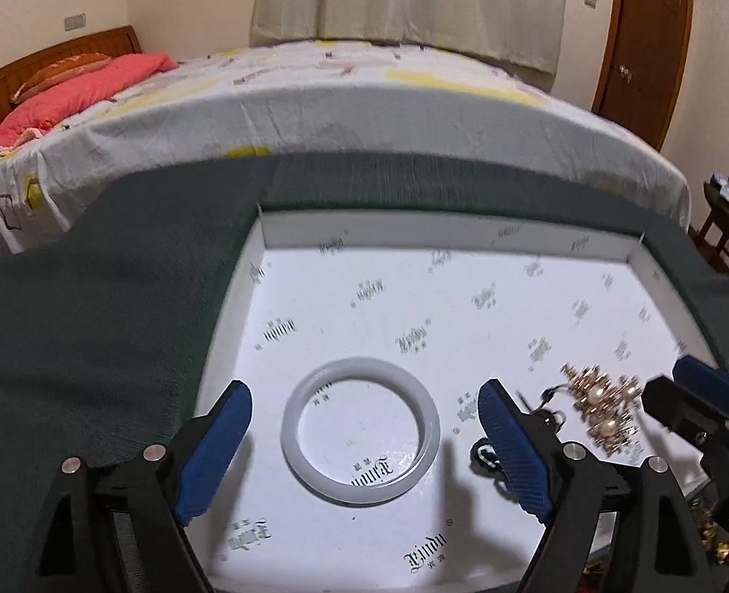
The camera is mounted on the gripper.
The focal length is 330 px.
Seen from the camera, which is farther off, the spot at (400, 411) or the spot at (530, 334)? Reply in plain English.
As for the spot at (400, 411) and the spot at (530, 334), the farther away is the spot at (530, 334).
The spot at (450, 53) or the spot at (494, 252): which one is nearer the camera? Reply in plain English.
The nearer to the camera, of the spot at (450, 53) and the spot at (494, 252), is the spot at (494, 252).
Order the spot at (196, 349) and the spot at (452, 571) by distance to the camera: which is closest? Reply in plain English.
In this photo, of the spot at (196, 349) and the spot at (452, 571), the one closer to the camera is the spot at (452, 571).
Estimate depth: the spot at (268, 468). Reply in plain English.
Relative to the camera, the spot at (268, 468) sits at a depth of 12.4 centimeters.
